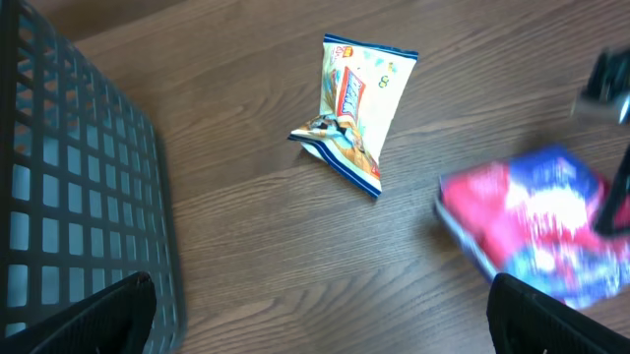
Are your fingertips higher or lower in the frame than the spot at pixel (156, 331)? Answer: Higher.
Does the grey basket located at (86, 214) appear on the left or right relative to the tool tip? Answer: Left.
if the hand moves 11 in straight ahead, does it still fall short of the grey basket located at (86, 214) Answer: No.
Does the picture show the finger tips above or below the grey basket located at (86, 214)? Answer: Below.
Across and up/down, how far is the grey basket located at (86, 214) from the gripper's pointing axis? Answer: 7.8 in left; 3.1 in down.
